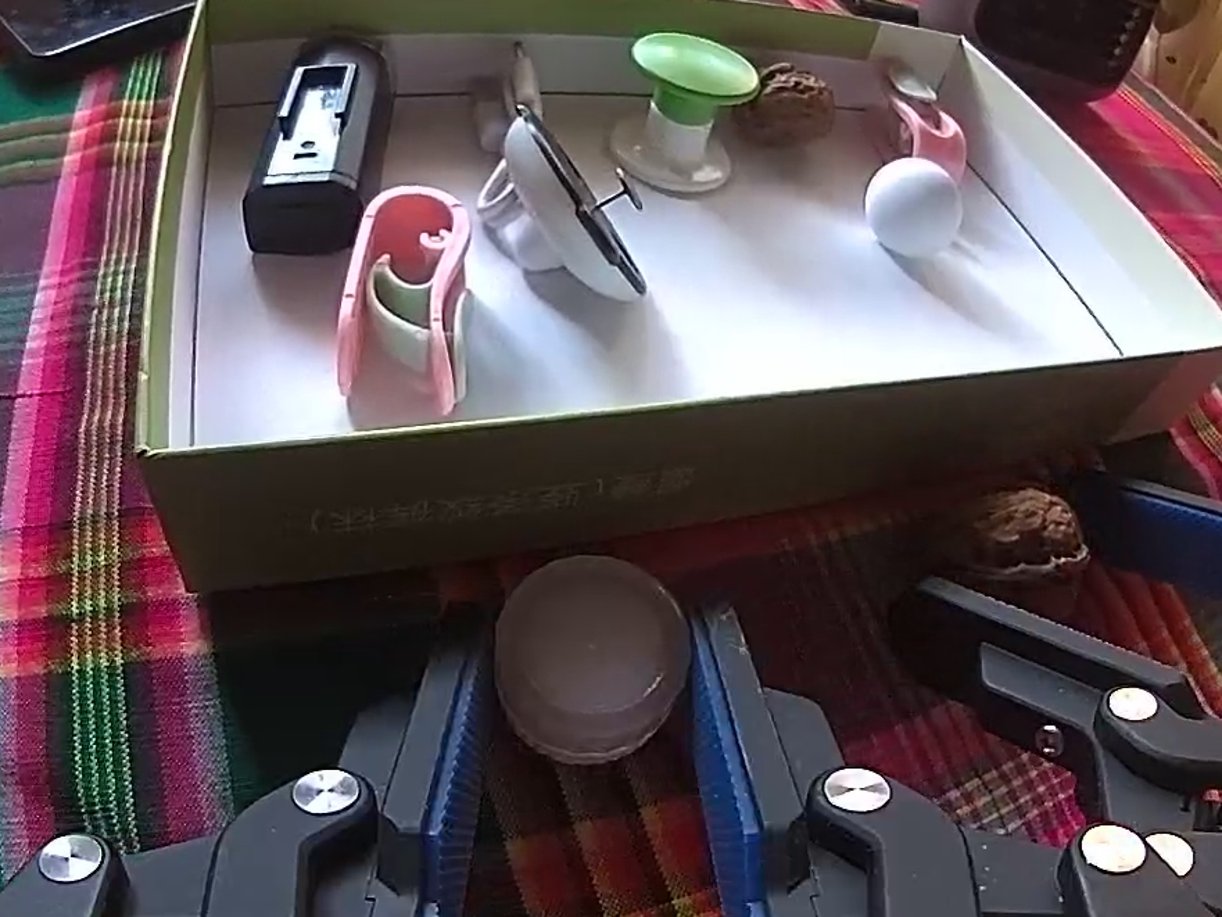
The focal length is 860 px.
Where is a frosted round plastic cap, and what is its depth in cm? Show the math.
Pixel: (591, 658)
Edge pixels: (592, 555), (592, 765)
Size in pixels = 765 - 555 = 210 px
Physical size: about 3.0 cm
Distance = focal length * physical size / size in pixels = 860 * 3.0 / 210 = 12.3 cm
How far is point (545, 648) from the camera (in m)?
0.112
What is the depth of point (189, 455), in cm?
9.7
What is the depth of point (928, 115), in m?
0.239
